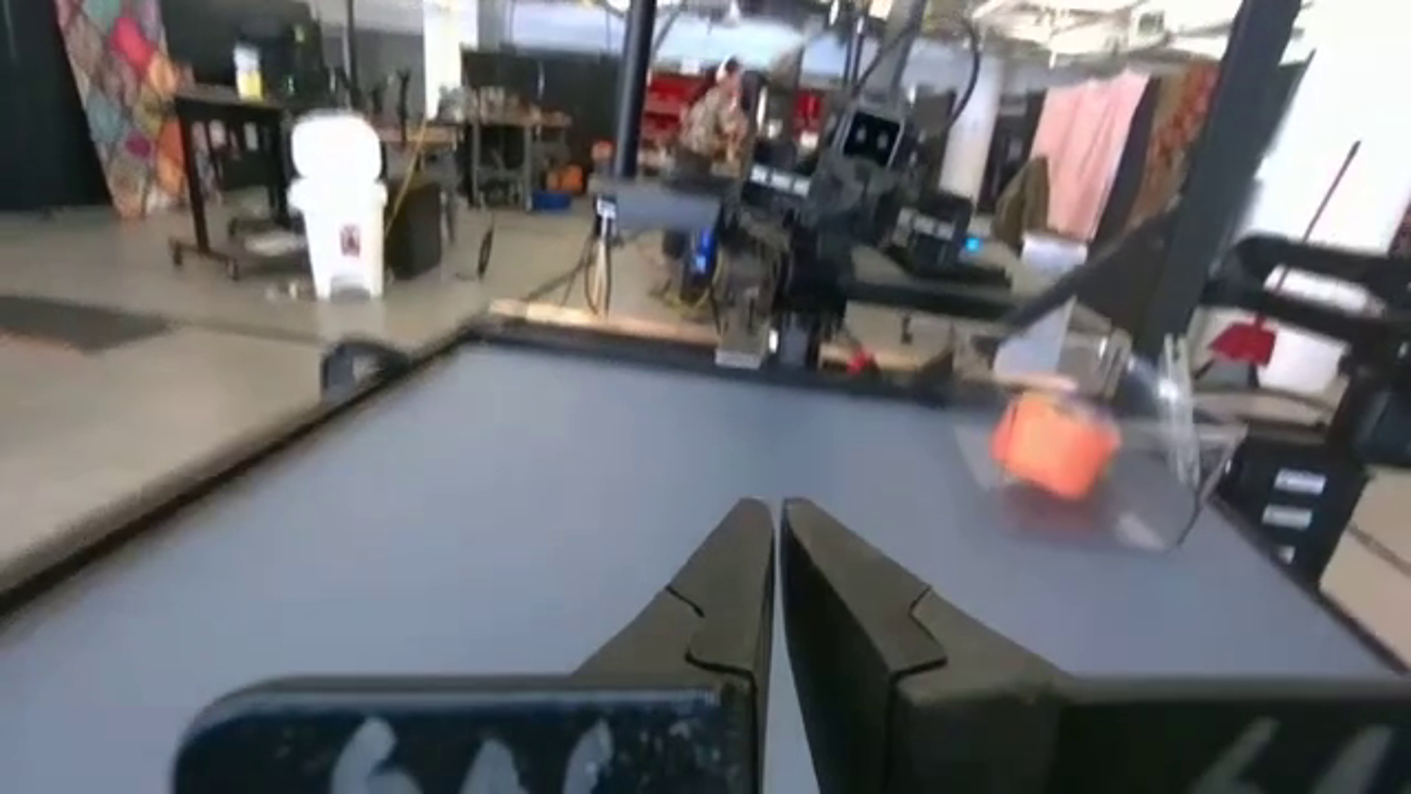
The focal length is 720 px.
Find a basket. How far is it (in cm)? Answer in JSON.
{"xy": [1103, 442], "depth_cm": 48.7}
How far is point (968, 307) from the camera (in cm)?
110.6
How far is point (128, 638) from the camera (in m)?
0.348
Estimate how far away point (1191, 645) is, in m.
0.416
